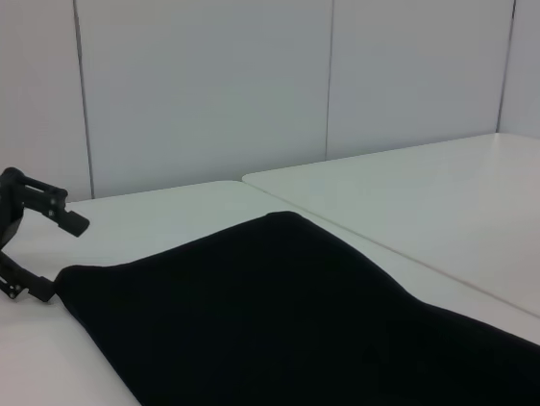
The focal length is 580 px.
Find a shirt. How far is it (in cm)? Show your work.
Pixel: (309, 320)
Edges: (75, 318), (469, 318)
Size in pixels = 469 - 75 = 394 px
True size ≈ 30.4 cm
Distance from the camera = focal length × true size / size in pixels = 580 × 30.4 / 394 = 44.8 cm
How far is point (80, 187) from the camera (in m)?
0.785
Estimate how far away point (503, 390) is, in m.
0.368
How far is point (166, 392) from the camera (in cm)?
36.2
